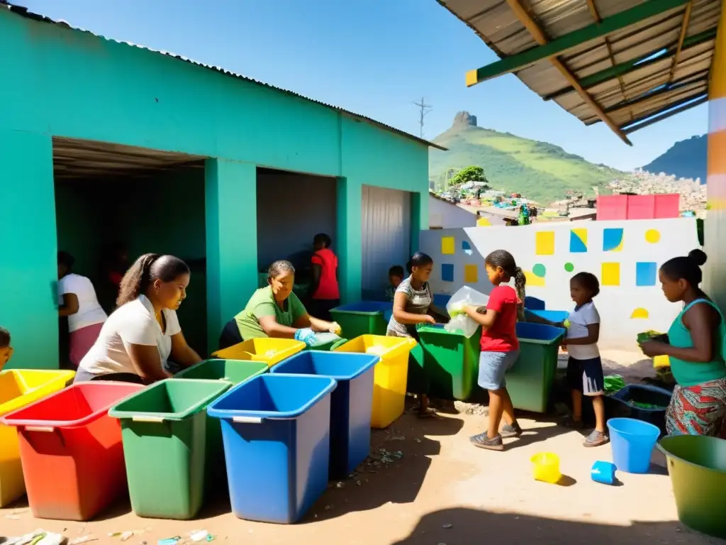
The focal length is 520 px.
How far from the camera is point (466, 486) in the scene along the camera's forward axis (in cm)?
382

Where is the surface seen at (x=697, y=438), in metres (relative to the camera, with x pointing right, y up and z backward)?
(2.13, -1.05, -3.29)

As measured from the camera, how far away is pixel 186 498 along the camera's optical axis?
321cm

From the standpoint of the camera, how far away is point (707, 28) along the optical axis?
606 cm

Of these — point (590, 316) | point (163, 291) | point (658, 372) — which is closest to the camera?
point (163, 291)

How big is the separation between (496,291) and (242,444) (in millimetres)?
2459

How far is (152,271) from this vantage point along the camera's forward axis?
370cm

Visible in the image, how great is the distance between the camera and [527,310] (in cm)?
641

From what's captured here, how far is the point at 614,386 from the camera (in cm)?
555

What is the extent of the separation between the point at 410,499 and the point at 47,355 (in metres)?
3.20

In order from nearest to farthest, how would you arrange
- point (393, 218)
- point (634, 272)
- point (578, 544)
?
point (578, 544), point (634, 272), point (393, 218)

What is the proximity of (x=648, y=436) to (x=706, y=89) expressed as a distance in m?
7.29

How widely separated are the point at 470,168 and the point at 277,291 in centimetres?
5007

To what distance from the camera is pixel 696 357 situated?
340 centimetres

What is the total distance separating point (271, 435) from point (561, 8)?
14.6 feet

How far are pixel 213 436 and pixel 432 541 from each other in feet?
5.30

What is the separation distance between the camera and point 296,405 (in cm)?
375

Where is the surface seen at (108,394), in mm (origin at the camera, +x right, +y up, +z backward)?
(-1751, -836, -3557)

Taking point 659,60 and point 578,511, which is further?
point 659,60

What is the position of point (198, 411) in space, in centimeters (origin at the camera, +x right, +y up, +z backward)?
(-100, -85, -316)

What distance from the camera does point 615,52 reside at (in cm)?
617

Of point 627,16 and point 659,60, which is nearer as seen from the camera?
point 627,16

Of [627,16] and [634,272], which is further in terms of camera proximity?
[634,272]
